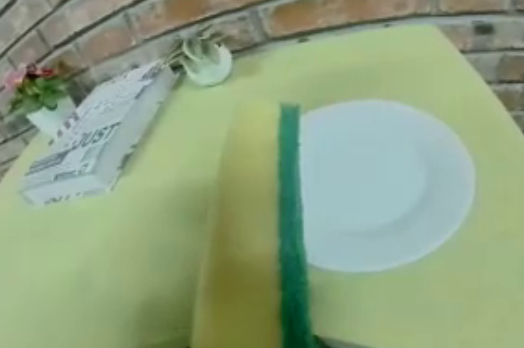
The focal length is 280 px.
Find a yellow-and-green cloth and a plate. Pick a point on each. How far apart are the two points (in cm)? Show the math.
Yellow-and-green cloth: at (250, 274), depth ≈ 10.4 cm
Plate: at (387, 184), depth ≈ 18.0 cm
Difference across the image ≈ 9.6 cm
Depth difference = 18.0 − 10.4 = 7.6 cm
Straight-line distance = √(difference across the image² + depth difference²) = √(9.6² + 7.6²) = 12.2 cm
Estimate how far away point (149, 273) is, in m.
0.20
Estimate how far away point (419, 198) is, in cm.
16.4
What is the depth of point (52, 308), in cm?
20.8
